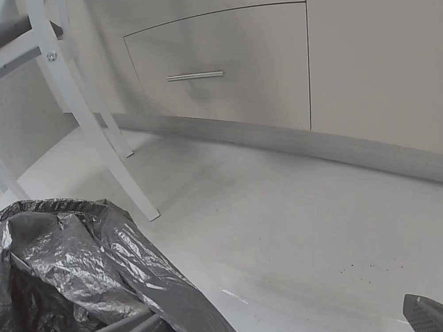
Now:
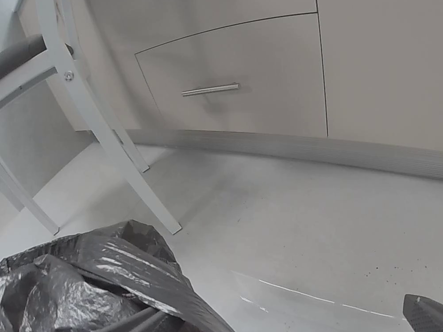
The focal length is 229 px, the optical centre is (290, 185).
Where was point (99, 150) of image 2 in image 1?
[81, 133]
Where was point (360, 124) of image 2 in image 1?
[343, 118]
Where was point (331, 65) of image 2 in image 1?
[317, 56]
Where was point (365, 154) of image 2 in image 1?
[349, 149]
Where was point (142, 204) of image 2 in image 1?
[121, 190]
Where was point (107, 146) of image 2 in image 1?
[87, 130]
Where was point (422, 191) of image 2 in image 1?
[404, 190]
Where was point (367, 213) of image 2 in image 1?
[347, 209]
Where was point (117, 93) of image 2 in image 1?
[104, 75]
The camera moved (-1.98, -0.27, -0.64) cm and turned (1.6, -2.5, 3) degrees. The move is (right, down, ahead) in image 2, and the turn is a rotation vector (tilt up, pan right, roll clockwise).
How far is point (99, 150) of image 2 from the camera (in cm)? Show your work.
In image 1: (81, 133)
Lens distortion: too large to triangulate
Estimated depth ≈ 88.0 cm
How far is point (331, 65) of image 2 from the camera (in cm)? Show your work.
In image 1: (317, 56)
Lens distortion: too large to triangulate
Estimated depth ≈ 33.7 cm
